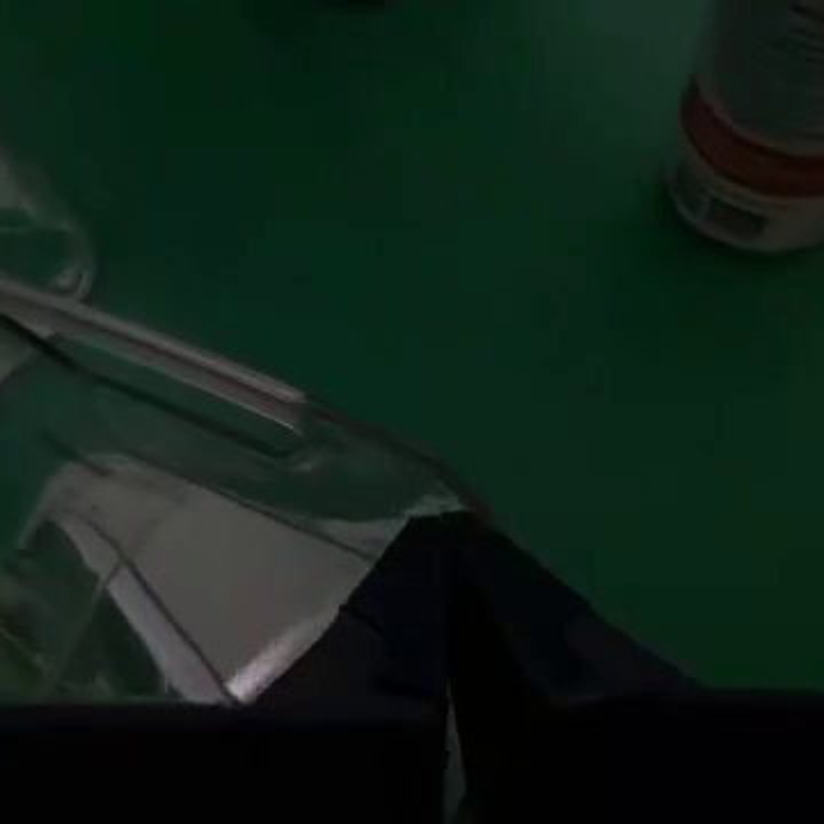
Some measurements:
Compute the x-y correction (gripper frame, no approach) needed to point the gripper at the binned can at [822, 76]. Move the gripper 8.7cm right and 6.8cm up.
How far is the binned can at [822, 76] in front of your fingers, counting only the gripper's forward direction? Something like 7.3cm.
